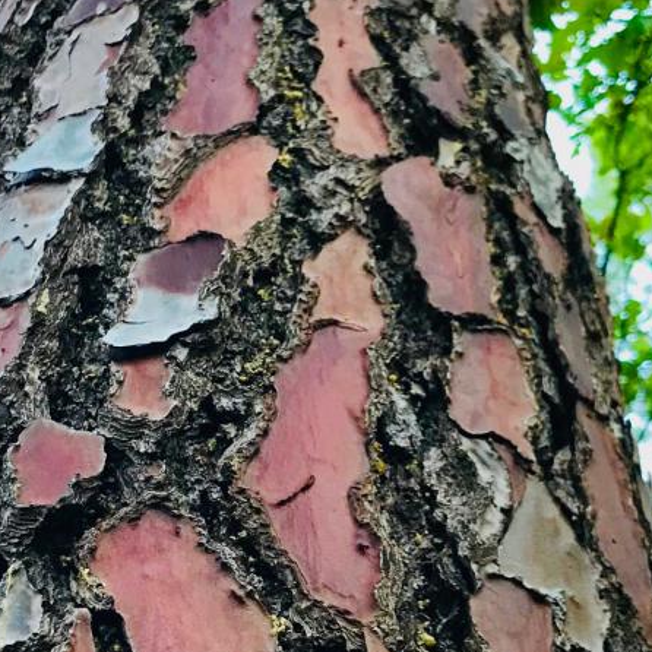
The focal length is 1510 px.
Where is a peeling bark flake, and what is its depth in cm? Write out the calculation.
Pixel: (322, 469)
Opposite edges: (316, 332), (328, 601)
Size in the image = sqrt((328 - 316)^2 + (601 - 332)^2) = 269 px
True size ≈ 14.0 cm
Distance = focal length * true size / size in the image = 1510 * 14.0 / 269 = 78.6 cm
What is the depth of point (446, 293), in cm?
84.8
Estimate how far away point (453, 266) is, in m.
0.858
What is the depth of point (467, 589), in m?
0.784
